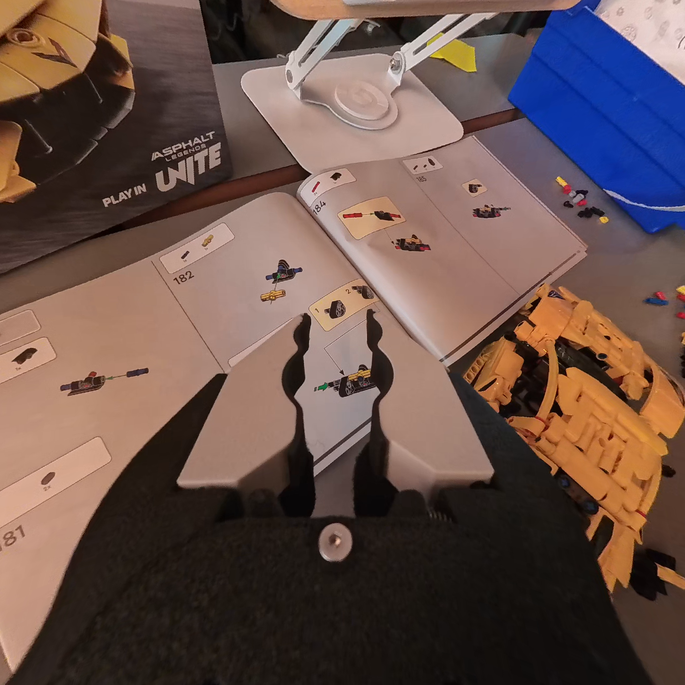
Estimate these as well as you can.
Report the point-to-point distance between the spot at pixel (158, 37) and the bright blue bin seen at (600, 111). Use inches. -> 17.6
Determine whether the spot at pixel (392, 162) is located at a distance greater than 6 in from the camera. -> yes
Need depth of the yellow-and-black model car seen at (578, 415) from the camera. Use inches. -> 6.2
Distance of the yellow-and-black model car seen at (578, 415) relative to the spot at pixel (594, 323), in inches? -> 4.3
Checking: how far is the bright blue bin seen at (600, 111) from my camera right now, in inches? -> 13.1
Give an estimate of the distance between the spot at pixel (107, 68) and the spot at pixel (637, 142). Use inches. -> 19.3
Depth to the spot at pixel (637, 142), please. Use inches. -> 12.6
